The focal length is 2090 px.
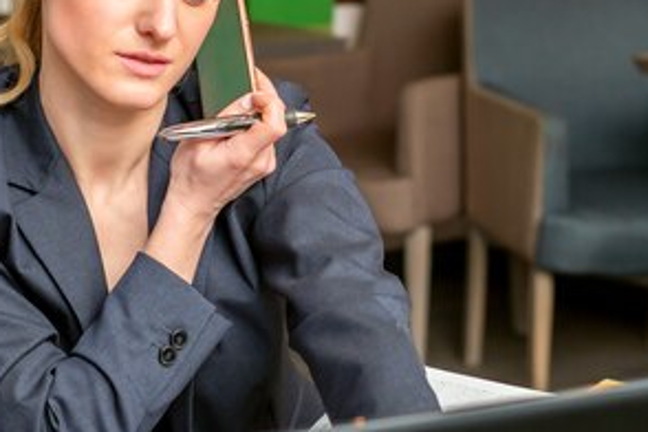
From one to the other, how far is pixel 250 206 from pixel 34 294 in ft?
0.75

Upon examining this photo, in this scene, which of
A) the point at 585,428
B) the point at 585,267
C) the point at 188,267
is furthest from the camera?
the point at 585,267

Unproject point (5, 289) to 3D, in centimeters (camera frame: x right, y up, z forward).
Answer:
(-29, -7, 193)

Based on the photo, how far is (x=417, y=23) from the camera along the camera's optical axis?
568 centimetres

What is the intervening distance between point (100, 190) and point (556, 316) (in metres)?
3.79

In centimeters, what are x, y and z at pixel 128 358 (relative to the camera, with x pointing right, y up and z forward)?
(-17, -13, 187)

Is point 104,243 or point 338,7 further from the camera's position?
point 338,7

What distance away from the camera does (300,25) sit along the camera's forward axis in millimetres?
5857

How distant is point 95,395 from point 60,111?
0.32 metres

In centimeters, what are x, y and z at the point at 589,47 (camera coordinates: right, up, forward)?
(66, 42, 519)

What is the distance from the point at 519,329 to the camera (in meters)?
5.57

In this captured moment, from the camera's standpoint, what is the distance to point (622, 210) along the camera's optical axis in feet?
15.6

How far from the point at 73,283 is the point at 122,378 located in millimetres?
161

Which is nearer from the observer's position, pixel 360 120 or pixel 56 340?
pixel 56 340

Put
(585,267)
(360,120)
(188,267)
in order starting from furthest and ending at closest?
1. (360,120)
2. (585,267)
3. (188,267)

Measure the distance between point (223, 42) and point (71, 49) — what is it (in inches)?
6.1

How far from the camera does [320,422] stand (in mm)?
2079

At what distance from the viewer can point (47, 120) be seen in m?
2.04

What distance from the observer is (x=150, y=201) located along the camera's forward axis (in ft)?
6.73

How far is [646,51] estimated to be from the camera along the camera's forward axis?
5225mm

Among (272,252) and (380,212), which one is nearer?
(272,252)

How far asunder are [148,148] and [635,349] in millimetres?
3501

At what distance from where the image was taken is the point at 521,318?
5576 mm
